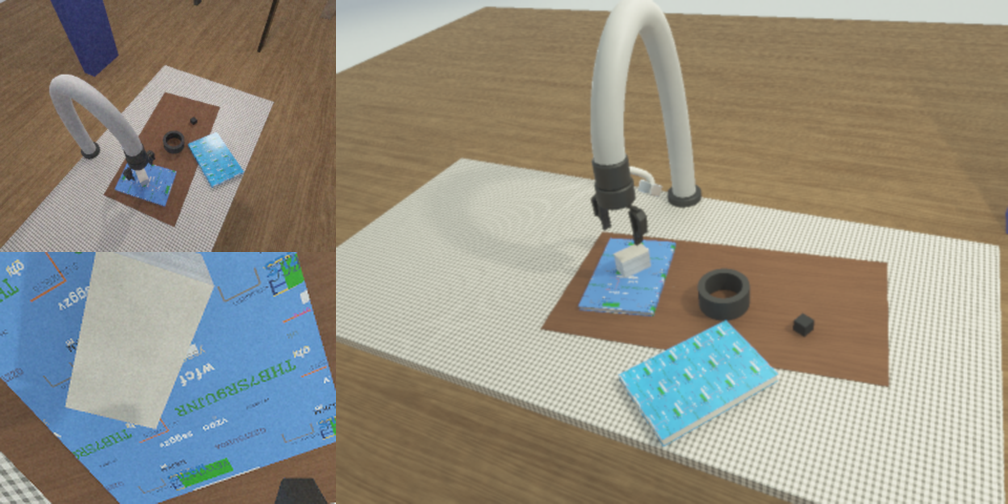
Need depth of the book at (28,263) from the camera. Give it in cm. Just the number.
15.7

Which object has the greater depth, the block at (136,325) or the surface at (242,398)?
surface at (242,398)

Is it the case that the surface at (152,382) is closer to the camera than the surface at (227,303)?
yes

